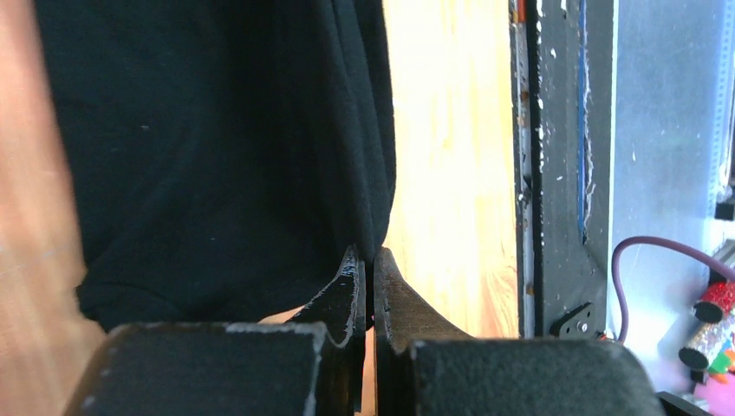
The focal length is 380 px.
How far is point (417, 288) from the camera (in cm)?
25.0
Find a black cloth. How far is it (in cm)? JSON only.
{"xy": [223, 101], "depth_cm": 16.7}
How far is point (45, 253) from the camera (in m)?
0.136
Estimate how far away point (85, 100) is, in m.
0.137
